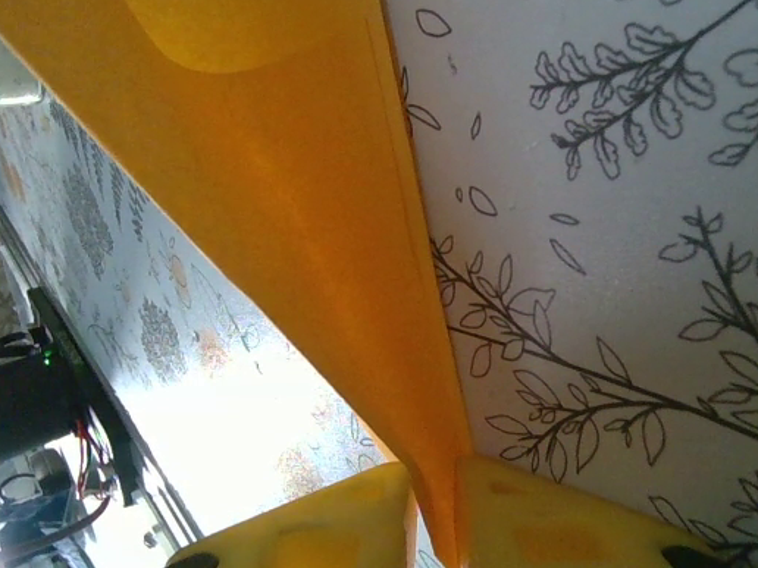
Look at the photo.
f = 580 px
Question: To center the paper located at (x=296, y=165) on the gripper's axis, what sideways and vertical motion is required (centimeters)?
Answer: Left 2.2 centimeters, up 4.9 centimeters.

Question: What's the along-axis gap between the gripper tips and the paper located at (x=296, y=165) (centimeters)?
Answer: About 1.7 centimeters.

